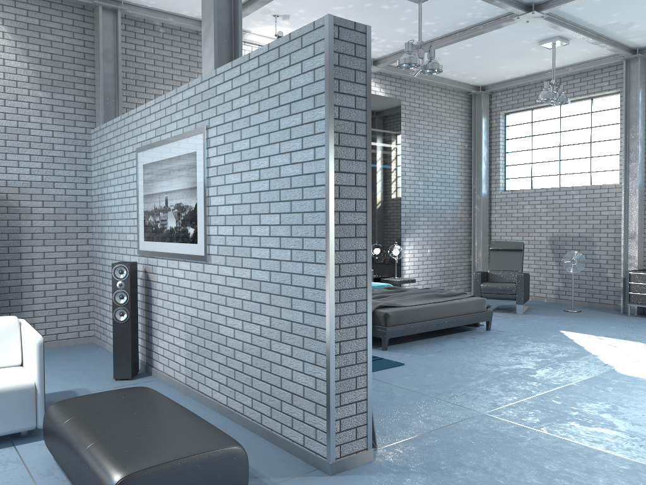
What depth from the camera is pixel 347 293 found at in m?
3.12

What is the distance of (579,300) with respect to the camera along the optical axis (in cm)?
945

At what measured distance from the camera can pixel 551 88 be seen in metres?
8.00

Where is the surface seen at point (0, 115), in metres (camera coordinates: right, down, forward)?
(-3.46, -1.35, 5.99)

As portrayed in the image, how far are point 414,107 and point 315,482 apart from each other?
26.2ft

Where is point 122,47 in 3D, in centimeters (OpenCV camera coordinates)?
(-243, -235, 676)

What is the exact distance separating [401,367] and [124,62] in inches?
190

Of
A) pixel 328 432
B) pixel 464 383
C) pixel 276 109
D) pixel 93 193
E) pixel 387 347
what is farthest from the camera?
pixel 93 193

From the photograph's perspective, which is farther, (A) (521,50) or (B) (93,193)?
(A) (521,50)

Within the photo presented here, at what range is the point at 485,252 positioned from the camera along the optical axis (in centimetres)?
1070

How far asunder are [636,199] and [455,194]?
3.13m

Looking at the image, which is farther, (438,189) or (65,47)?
(438,189)

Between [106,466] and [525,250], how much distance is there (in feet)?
29.9

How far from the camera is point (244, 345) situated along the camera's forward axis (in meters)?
3.80

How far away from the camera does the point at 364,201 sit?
125 inches

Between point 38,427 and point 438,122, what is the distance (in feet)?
27.7

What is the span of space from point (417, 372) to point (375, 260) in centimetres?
407

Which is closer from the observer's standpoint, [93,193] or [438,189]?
[93,193]

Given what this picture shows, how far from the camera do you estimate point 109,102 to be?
6471 millimetres

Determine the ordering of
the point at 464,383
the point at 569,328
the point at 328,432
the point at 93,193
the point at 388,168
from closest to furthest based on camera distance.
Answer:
the point at 328,432 < the point at 464,383 < the point at 93,193 < the point at 569,328 < the point at 388,168

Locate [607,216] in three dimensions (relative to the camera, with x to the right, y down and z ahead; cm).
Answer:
(461, -41, 905)

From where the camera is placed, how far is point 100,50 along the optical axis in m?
6.32

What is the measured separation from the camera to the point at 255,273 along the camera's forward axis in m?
3.66
